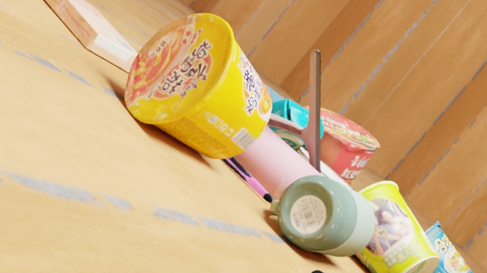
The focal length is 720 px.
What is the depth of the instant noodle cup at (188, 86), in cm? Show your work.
Opposite edges: (137, 54), (267, 123)
Real size ≈ 16.2 cm
Size in pixels = √((267 − 137)² + (123 − 54)²) = 147 px
Depth = focal length × real size / size in pixels = 720 × 16.2 / 147 = 79.3 cm
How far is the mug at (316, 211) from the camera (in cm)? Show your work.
Opposite edges: (270, 211), (374, 211)
Real size ≈ 11.7 cm
Size in pixels = 374 − 270 = 104 px
Depth = focal length × real size / size in pixels = 720 × 11.7 / 104 = 81.0 cm
